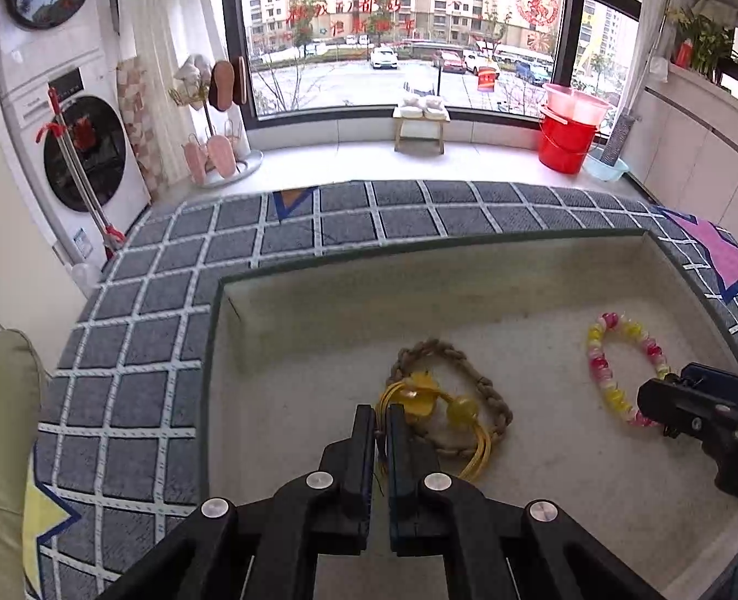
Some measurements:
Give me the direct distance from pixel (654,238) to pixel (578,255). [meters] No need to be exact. 0.08
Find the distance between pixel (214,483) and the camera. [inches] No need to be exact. 4
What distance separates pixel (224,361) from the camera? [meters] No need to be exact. 0.14
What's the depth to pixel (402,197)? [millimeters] 256
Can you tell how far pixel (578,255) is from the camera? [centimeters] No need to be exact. 18
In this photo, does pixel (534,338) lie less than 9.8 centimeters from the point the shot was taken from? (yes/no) No
